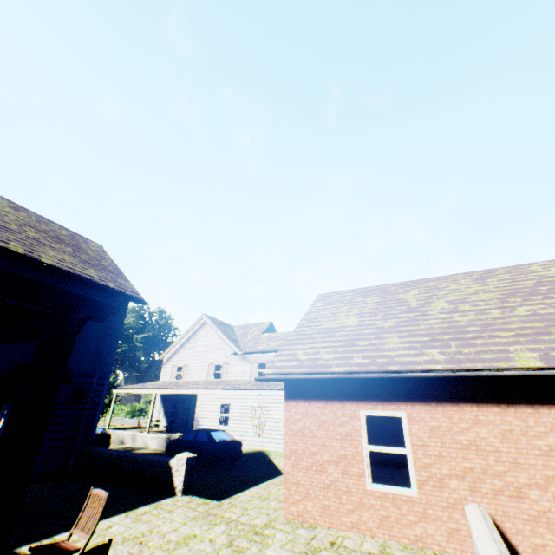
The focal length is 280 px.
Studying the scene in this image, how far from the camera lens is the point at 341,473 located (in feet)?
21.5

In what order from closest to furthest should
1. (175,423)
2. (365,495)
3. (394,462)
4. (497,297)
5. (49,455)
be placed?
(365,495)
(497,297)
(49,455)
(394,462)
(175,423)

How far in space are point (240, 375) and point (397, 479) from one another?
16.8 meters

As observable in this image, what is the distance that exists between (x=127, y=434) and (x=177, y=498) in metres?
16.3

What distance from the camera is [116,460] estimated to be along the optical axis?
962 centimetres

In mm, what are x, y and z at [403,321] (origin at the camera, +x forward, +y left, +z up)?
(8938, -4064, -1410)

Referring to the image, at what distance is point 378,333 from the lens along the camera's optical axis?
8.61 metres

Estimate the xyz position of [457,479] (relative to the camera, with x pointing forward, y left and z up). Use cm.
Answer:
(562, -364, -408)

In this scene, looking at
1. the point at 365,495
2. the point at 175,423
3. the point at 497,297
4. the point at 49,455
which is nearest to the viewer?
the point at 365,495

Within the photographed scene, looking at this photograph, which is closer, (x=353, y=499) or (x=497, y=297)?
(x=353, y=499)

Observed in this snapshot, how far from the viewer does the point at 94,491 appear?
459cm

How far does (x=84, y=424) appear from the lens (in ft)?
34.5

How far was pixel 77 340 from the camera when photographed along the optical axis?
10906mm

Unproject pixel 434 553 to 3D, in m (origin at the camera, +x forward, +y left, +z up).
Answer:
(5.24, -2.97, -5.21)

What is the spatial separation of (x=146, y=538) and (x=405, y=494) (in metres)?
5.36

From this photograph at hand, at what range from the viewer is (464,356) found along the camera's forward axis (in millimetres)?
6422

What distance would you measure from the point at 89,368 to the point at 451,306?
44.7 feet

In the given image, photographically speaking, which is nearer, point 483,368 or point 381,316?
point 483,368

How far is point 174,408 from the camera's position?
92.2ft

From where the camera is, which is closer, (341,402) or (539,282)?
(341,402)

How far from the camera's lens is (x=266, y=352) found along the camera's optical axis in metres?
25.1

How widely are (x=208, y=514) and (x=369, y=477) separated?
3.99m

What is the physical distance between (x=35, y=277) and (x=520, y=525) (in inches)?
581
